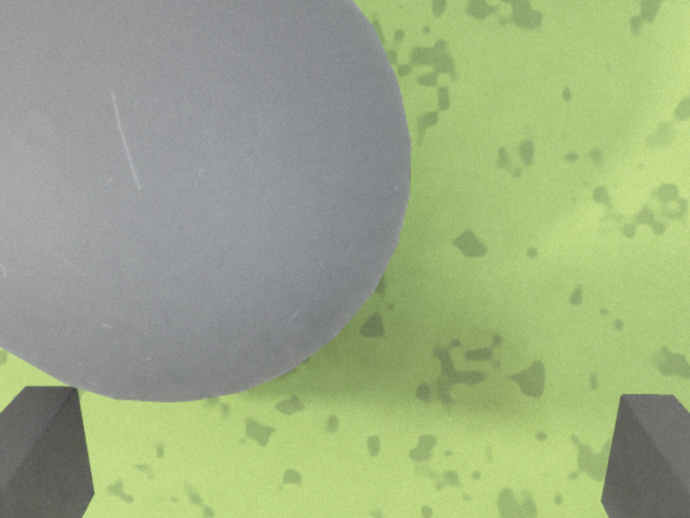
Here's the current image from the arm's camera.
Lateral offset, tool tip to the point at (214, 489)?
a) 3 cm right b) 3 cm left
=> b
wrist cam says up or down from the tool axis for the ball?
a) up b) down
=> a
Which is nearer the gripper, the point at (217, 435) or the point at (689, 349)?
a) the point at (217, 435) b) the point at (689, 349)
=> a
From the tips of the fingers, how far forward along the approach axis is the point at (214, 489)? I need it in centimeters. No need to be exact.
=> 2 cm
